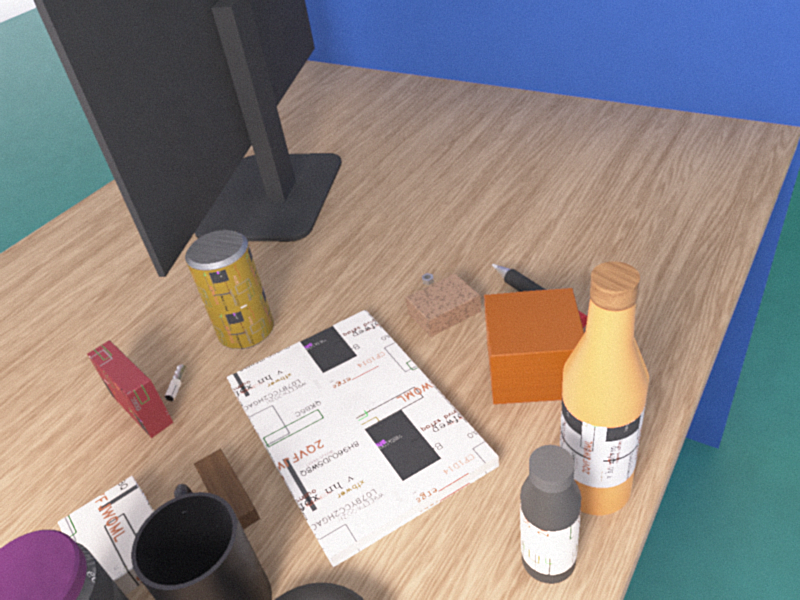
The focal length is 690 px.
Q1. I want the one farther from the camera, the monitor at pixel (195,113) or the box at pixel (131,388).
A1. the monitor

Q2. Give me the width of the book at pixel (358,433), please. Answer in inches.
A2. 6.6 inches

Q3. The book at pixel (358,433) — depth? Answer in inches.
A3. 25.5 inches

